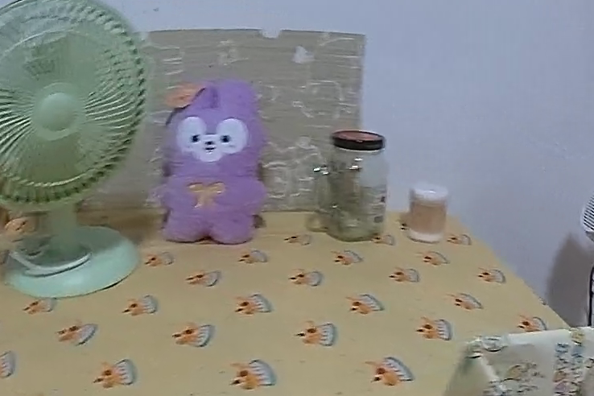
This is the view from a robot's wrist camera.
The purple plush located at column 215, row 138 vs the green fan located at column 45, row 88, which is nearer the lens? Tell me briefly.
The green fan is closest.

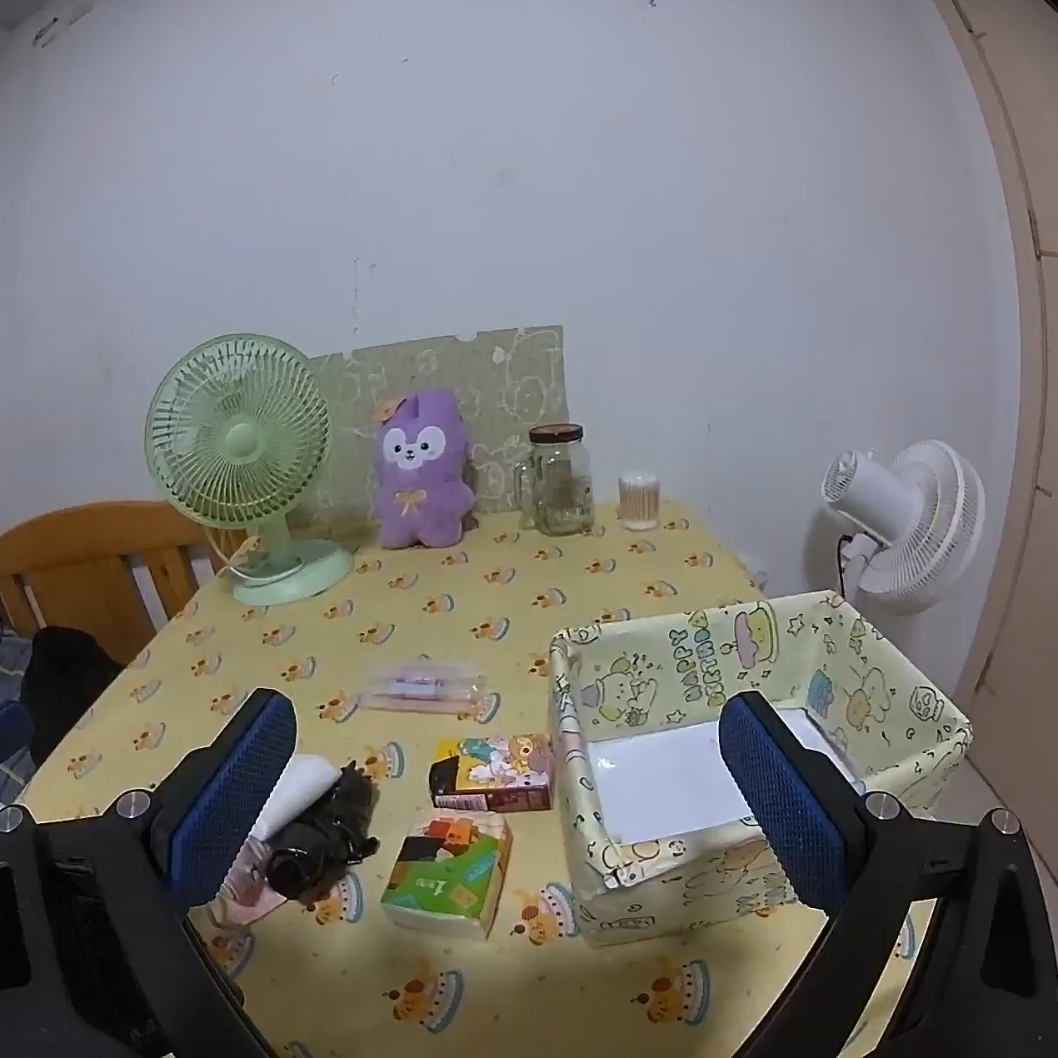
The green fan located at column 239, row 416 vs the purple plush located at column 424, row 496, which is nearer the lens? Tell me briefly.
The green fan is closest.

